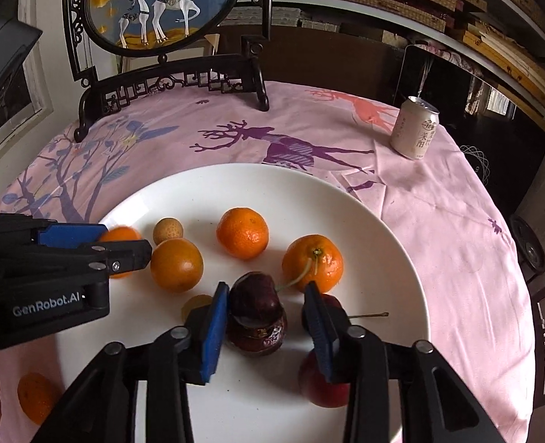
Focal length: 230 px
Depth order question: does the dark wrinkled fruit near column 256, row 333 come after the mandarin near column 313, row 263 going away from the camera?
no
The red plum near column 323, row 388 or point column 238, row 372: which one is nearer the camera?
the red plum near column 323, row 388
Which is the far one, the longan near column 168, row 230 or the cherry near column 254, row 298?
the longan
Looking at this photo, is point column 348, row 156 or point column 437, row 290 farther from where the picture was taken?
point column 348, row 156
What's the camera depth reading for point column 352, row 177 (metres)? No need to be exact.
0.25 m
